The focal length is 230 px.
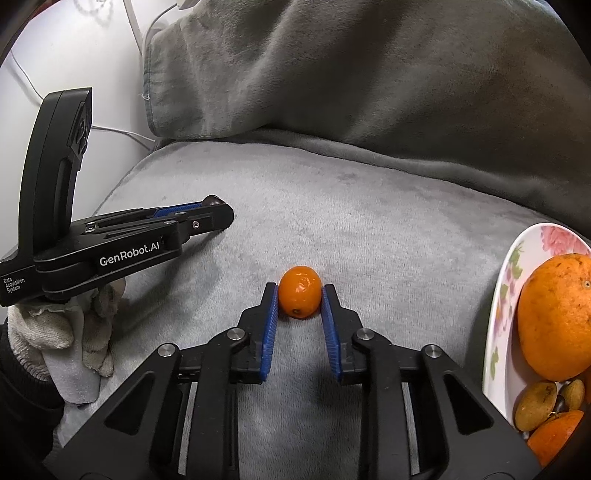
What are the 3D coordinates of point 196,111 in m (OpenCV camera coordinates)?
(-0.136, -0.165, 0.255)

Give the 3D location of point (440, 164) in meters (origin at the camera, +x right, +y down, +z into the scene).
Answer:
(0.127, -0.061, 0.167)

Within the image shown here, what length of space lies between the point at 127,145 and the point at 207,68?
0.20 m

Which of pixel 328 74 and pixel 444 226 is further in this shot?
pixel 328 74

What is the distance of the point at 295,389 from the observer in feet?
0.31

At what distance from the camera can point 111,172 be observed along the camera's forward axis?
0.876ft

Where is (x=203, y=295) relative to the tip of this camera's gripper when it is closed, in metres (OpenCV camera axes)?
(-0.063, 0.005, 0.009)

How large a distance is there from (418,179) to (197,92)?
0.27 metres

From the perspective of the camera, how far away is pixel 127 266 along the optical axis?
81 millimetres

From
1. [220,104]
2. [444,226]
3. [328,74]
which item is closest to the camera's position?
[444,226]

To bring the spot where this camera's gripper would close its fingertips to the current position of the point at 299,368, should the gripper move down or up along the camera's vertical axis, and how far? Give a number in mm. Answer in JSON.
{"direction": "down", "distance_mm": 32}

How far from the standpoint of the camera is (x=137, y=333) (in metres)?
0.12

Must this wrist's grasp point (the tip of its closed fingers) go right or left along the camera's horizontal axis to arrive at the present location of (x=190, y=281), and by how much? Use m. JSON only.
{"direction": "left", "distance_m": 0.076}

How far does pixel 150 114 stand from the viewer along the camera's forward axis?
0.793 feet

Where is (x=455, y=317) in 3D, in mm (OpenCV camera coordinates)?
(89, 47, 98)

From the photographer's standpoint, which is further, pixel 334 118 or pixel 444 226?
pixel 334 118

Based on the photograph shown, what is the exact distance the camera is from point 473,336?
0.09 m

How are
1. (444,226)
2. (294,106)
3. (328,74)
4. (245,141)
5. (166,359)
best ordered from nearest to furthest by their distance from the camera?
1. (166,359)
2. (444,226)
3. (328,74)
4. (294,106)
5. (245,141)

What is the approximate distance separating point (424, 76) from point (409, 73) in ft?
0.04

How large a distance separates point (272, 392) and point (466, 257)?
0.14 m

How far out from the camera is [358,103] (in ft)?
0.57

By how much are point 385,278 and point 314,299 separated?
0.04 meters

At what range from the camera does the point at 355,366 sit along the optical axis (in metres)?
0.07

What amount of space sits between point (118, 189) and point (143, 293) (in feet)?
0.75

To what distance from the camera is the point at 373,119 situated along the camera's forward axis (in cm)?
17.7

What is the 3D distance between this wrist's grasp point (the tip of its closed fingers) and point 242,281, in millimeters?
38

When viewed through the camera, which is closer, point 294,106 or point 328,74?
point 328,74
